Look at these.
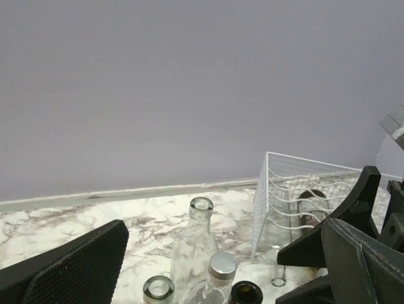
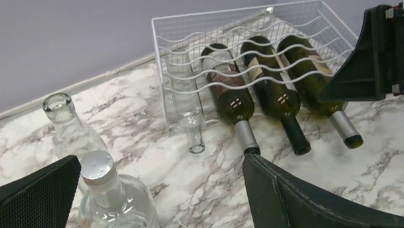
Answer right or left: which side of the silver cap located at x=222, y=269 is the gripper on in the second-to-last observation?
right
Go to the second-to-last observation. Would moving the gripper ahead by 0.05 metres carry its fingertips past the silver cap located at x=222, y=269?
no
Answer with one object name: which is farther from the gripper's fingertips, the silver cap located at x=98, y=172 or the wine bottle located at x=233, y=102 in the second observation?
wine bottle
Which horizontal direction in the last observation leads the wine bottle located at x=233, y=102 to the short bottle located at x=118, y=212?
left
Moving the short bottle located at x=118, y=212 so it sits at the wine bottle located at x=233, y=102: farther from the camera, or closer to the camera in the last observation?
farther
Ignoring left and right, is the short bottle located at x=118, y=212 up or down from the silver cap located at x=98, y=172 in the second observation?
down
